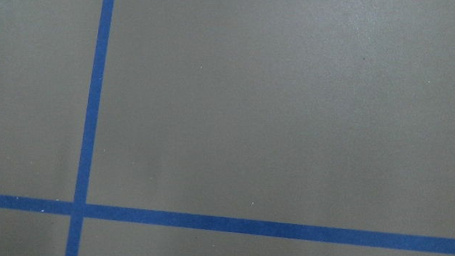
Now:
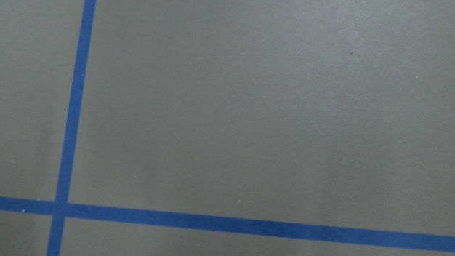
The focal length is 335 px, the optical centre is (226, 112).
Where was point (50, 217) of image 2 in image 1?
[68, 217]
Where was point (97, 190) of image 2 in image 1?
[114, 192]
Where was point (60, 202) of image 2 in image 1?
[78, 203]
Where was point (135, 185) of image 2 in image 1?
[151, 186]
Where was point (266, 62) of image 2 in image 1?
[279, 67]
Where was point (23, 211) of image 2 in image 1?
[42, 211]
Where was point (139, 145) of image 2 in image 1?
[155, 148]
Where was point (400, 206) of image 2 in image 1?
[412, 209]
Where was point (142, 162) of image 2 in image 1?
[158, 164]
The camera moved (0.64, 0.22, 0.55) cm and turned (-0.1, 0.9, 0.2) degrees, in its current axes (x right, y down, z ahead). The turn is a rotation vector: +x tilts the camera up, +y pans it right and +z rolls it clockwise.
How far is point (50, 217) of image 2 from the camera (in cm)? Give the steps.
In image 1: (68, 217)
Lens distortion: small
Without the rotation = (68, 217) rotated by (0.1, -0.9, -0.2) degrees = (62, 218)
Parallax in x = 62 - 50 = 12 px
Pixels from centre = 62 - 226 = -164 px
Depth = (focal length * move right - pixels from centre * move ahead) / parallax = (335 * 0.64 - (-164) * 0.55) / 12 = (214.4 - (-90.2)) / 12 = 304.6 / 12 = 25.4 cm
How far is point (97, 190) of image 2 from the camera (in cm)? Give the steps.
In image 1: (114, 192)
Lens distortion: small
Without the rotation = (114, 192) rotated by (0.1, -0.9, -0.2) degrees = (108, 192)
Parallax in x = 108 - 97 = 11 px
Pixels from centre = 108 - 226 = -118 px
Depth = (focal length * move right - pixels from centre * move ahead) / parallax = (335 * 0.64 - (-118) * 0.55) / 11 = (214.4 - (-64.9)) / 11 = 279.3 / 11 = 25.4 cm
